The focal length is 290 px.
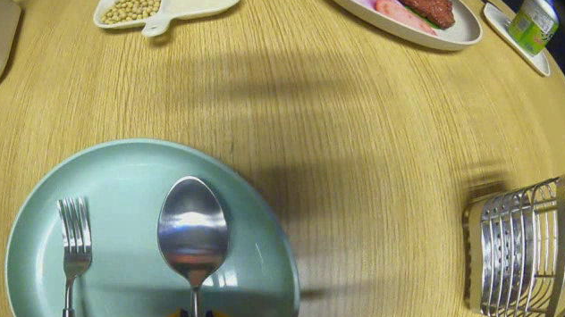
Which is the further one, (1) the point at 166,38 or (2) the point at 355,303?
(1) the point at 166,38

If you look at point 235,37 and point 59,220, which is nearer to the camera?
point 59,220

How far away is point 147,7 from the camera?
0.253 meters

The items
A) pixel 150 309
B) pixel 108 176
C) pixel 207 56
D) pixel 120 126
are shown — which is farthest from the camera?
pixel 207 56

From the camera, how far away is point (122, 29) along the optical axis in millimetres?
261

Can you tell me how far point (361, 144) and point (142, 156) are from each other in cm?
15.9

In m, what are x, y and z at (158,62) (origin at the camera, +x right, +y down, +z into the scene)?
(-0.107, -0.107, 0.241)

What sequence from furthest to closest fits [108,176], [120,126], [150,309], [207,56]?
[207,56] > [120,126] > [108,176] > [150,309]

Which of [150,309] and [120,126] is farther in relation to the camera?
[120,126]

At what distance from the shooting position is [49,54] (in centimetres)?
24.9

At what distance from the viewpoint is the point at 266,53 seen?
24.6 cm

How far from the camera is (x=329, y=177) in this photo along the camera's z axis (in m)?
0.207

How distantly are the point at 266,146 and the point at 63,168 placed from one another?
0.150 metres

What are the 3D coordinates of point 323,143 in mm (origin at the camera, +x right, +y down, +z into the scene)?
(31, -13, 217)

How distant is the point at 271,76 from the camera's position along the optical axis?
0.237 meters

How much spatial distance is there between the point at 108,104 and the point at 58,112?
5.9 centimetres

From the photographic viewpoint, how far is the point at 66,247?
16.2 cm

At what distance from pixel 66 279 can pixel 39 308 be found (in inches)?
1.86

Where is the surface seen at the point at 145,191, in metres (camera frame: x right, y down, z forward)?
(-0.094, 0.025, 0.184)

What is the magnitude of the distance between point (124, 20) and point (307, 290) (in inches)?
13.31

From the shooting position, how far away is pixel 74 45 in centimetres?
25.3

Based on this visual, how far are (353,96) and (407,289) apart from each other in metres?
0.172

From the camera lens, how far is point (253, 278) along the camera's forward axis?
168 mm
